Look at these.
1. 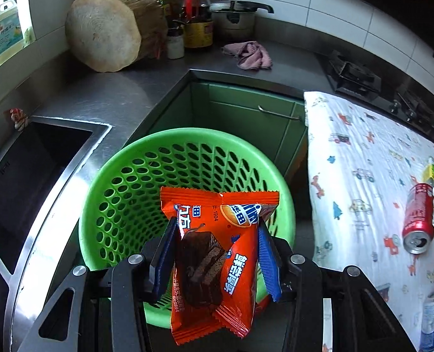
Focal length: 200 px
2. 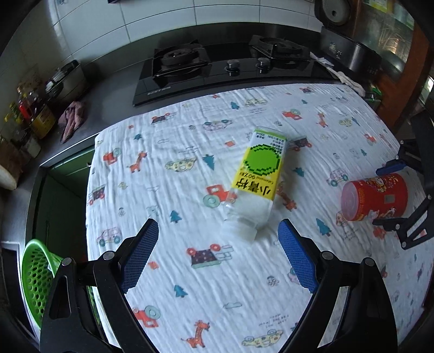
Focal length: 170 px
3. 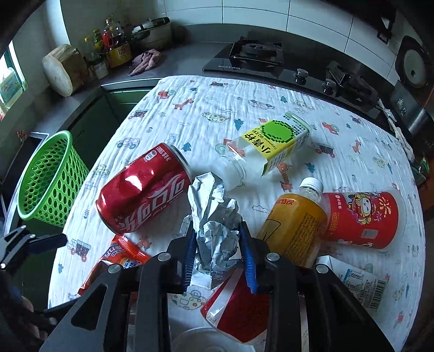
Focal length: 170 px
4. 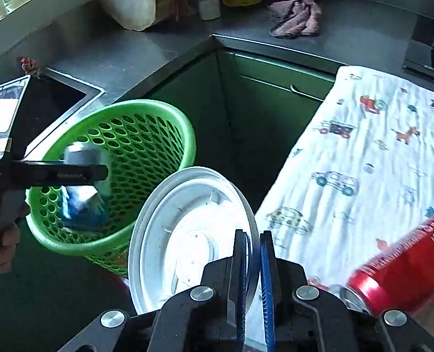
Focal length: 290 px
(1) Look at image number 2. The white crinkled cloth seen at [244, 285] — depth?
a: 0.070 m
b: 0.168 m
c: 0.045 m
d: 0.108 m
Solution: b
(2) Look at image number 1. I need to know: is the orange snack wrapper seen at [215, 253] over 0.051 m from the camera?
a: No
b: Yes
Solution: b
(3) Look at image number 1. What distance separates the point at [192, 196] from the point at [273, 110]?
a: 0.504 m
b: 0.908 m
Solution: a
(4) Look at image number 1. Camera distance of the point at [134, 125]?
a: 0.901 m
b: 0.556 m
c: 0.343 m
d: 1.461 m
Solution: c
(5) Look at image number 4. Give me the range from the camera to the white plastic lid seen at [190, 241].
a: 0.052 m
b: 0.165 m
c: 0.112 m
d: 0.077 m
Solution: b
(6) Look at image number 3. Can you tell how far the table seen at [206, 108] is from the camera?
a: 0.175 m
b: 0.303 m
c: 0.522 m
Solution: b
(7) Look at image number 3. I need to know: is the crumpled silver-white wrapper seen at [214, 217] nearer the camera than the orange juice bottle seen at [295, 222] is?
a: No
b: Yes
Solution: b
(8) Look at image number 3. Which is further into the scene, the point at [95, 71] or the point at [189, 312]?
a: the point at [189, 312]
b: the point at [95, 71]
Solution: b
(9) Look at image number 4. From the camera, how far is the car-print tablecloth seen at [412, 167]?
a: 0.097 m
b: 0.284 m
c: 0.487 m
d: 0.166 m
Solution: b
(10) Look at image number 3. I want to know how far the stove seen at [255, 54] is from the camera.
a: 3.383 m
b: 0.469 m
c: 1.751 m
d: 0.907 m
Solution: b
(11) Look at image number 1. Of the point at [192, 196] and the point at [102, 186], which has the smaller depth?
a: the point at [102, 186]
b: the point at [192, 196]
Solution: b
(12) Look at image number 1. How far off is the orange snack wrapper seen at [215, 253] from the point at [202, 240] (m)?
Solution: 0.010 m
